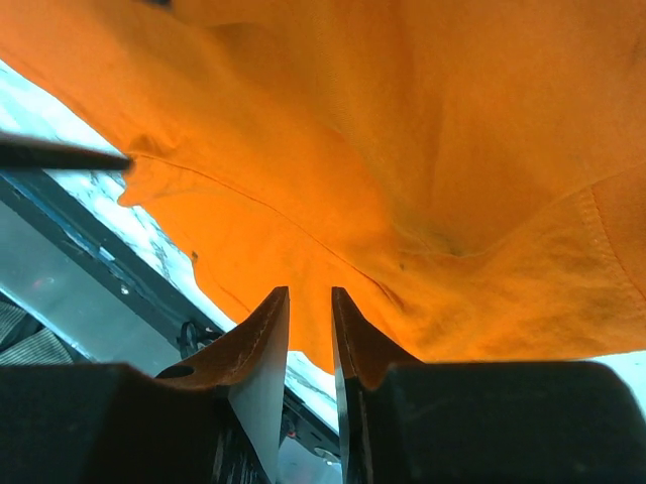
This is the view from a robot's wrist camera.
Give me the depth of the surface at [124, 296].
40.8cm from the camera.
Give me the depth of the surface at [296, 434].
44.5cm from the camera.
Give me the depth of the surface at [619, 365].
16.9cm from the camera.
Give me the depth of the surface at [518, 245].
14.8cm from the camera.
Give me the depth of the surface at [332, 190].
17.1cm from the camera.
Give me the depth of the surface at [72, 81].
20.8cm from the camera.
